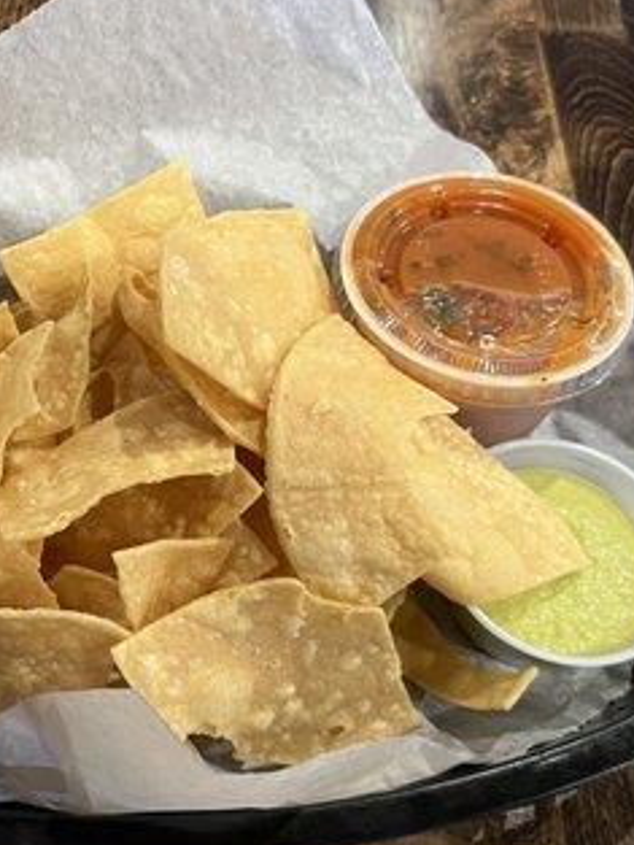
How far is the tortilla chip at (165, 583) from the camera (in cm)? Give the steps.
Endpoints: (117, 580), (231, 549)
Actual size: about 2.4 cm
Size in pixels = sqrt((231 - 117)^2 + (580 - 549)^2) = 118 px
Focal length: about 1300 px
Depth = focal length * actual size / size in pixels = 1300 * 2.4 / 118 = 26.4 cm
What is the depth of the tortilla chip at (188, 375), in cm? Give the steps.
Endpoints: (123, 285), (262, 448)
Actual size: about 4.7 cm
Size in pixels = sqrt((262 - 123)^2 + (448 - 285)^2) = 214 px
Depth = focal length * actual size / size in pixels = 1300 * 4.7 / 214 = 28.6 cm
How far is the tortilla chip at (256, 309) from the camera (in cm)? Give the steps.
Endpoints: (257, 209), (257, 409)
Actual size: about 4.5 cm
Size in pixels = 409 - 209 = 200 px
Depth = focal length * actual size / size in pixels = 1300 * 4.5 / 200 = 29.2 cm
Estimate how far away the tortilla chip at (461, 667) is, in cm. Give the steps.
Endpoints: (392, 616), (524, 694)
Actual size: about 3.4 cm
Size in pixels = sqrt((524 - 392)^2 + (694 - 616)^2) = 153 px
Depth = focal length * actual size / size in pixels = 1300 * 3.4 / 153 = 28.9 cm
